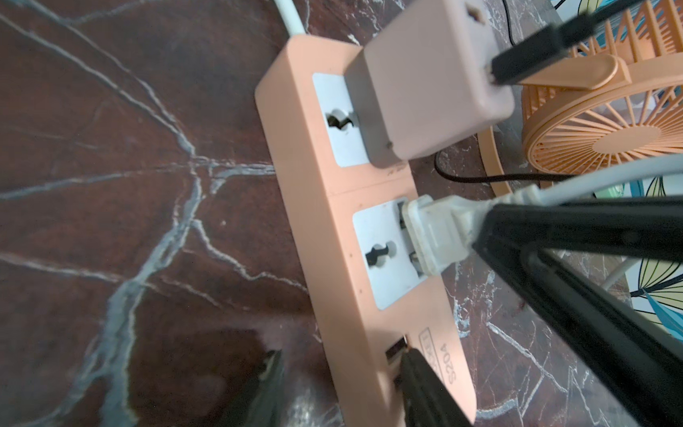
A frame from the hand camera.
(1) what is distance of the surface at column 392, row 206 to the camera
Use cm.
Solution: 10.8 cm
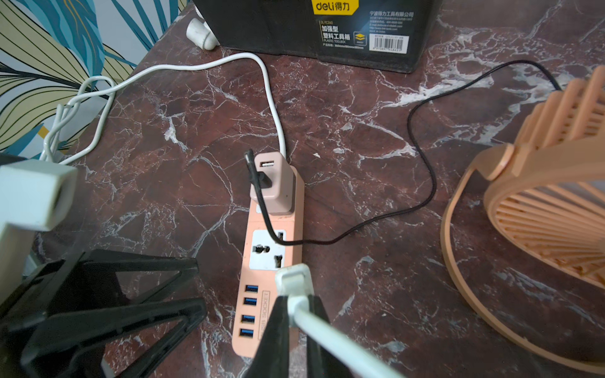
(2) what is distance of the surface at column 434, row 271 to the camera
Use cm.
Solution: 18.1 cm
